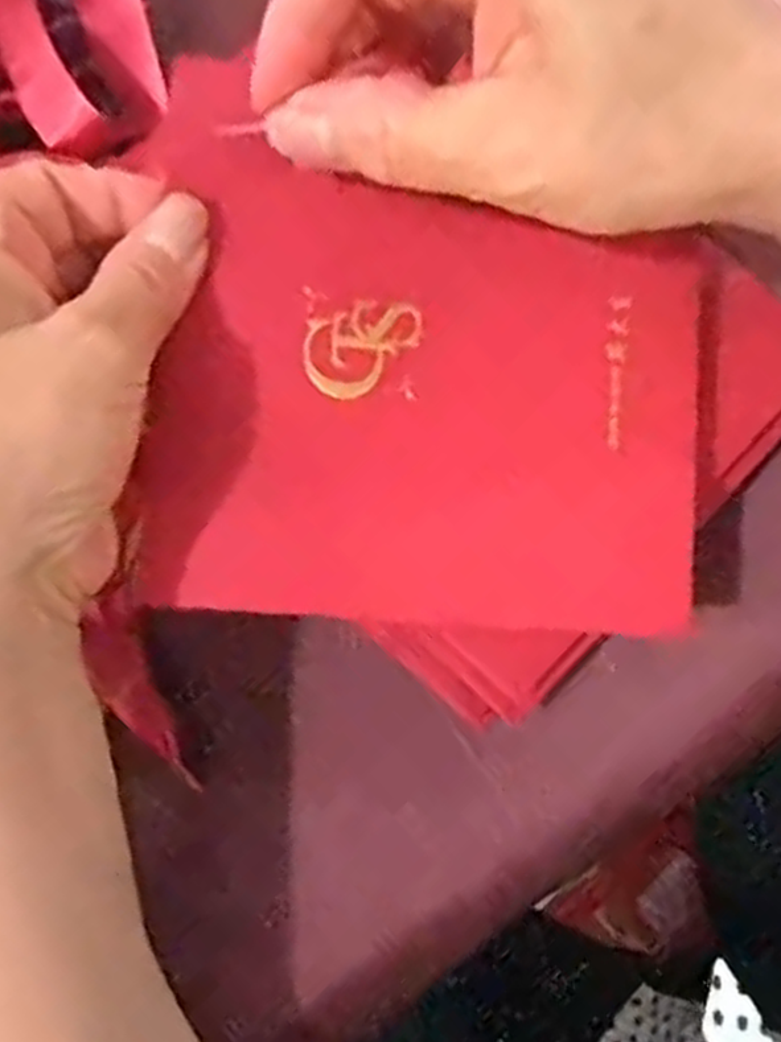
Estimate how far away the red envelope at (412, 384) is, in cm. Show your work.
Edges: (155, 366), (698, 366)
Physical size: about 13.7 cm
Size in the image = 698 - 155 = 543 px
Focal length: about 910 px
Depth = focal length * physical size / size in the image = 910 * 13.7 / 543 = 23.0 cm
